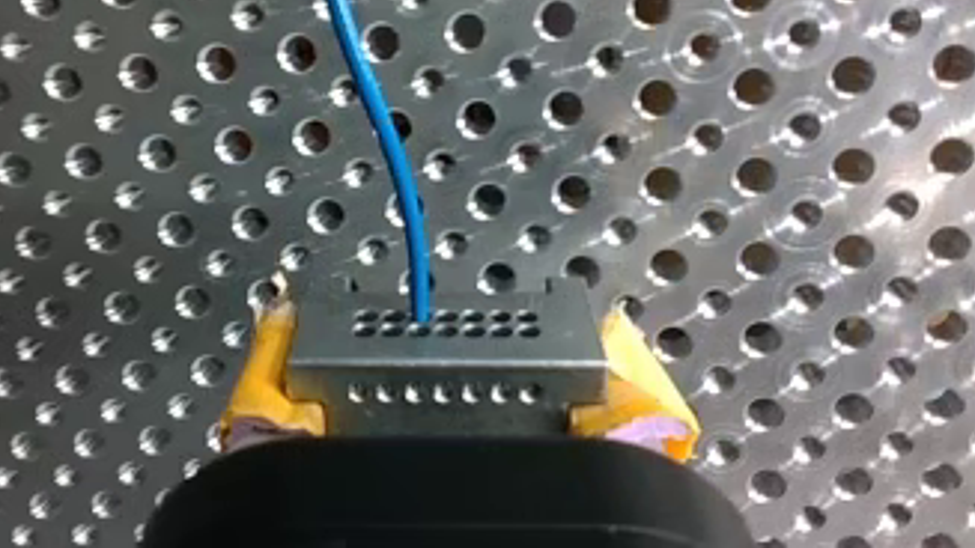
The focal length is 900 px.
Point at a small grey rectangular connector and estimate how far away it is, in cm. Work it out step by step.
Location: (484, 370)
Edge pixels: (290, 357), (603, 357)
Span in pixels = 603 - 290 = 313 px
Real span ≈ 4.3 cm
Distance from the camera = focal length * real span / span in pixels = 900 * 4.3 / 313 = 12.4 cm
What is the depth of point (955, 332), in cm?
20.8
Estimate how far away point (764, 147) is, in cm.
19.9
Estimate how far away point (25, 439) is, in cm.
25.9
